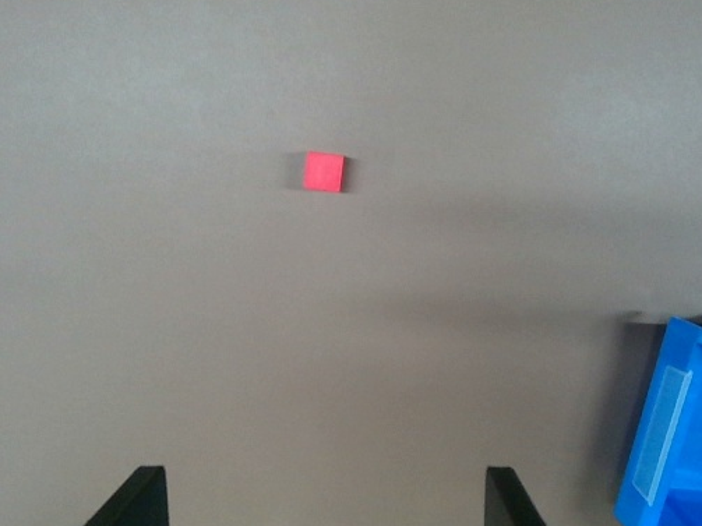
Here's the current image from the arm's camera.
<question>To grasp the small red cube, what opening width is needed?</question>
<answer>0.036 m</answer>
